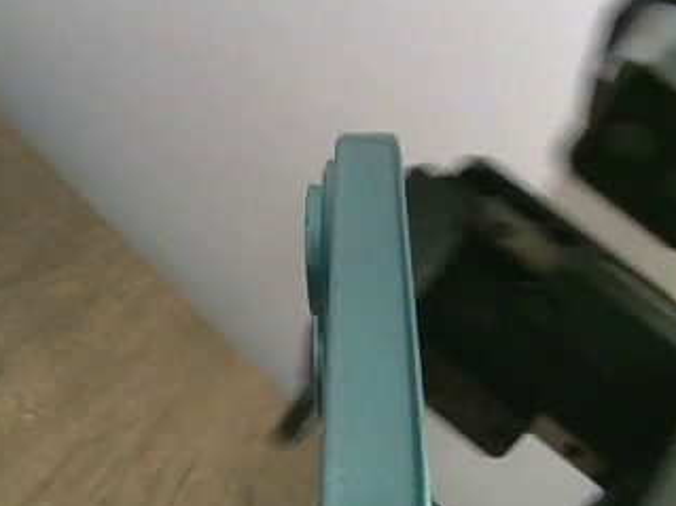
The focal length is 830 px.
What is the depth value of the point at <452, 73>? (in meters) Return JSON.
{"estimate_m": 0.744}
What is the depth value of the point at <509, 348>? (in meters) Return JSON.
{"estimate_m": 0.238}
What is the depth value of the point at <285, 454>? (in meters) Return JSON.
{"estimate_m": 0.735}
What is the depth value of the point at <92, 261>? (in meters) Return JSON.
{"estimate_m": 0.716}
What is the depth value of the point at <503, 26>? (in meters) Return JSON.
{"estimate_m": 0.724}
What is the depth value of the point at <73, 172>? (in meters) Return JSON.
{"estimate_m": 0.833}
